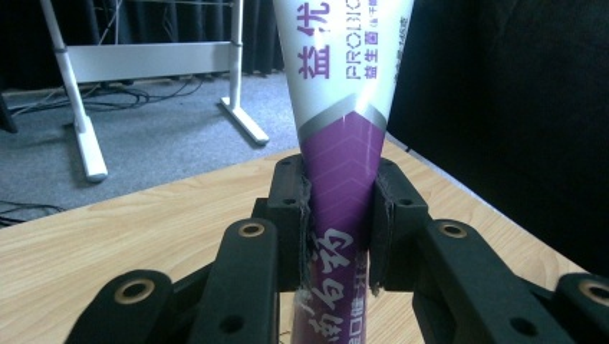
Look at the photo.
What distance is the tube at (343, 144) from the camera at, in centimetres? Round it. 9
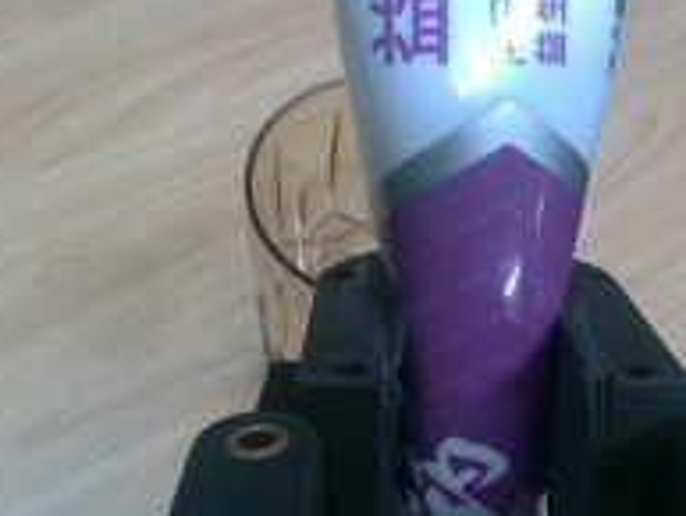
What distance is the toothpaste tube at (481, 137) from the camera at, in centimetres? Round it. 8
